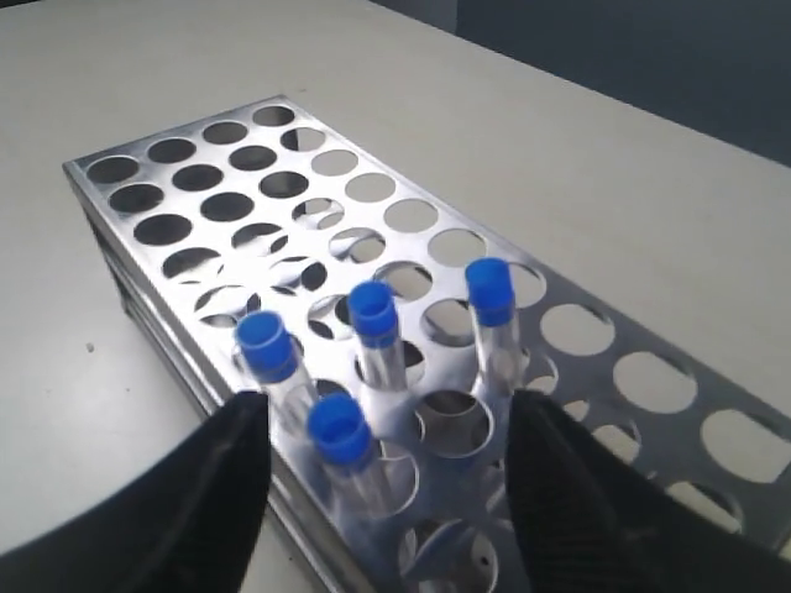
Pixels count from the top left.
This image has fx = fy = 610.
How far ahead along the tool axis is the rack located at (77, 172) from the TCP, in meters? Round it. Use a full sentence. For the fingertips to be even with the rack located at (77, 172), the arm must advance 0.16m.
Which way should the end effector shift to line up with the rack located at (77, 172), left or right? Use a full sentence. Aligning the TCP with the rack located at (77, 172) requires a shift to the left.
